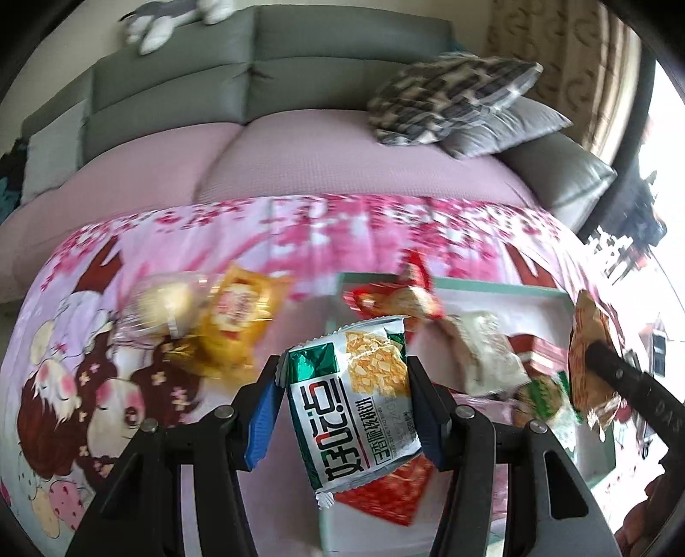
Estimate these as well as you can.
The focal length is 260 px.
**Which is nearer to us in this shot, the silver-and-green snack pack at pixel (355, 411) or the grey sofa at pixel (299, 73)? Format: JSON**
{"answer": "silver-and-green snack pack"}

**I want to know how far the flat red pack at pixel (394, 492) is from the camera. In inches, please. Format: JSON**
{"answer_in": 5.5}

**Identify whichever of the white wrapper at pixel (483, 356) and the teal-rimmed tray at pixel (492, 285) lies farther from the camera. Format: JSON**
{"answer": "teal-rimmed tray"}

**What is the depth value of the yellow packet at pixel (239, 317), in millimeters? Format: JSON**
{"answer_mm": 183}

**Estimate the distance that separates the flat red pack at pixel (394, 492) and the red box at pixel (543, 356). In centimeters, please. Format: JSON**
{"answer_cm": 17.6}

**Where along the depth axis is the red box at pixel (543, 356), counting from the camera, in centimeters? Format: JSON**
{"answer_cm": 18.6}

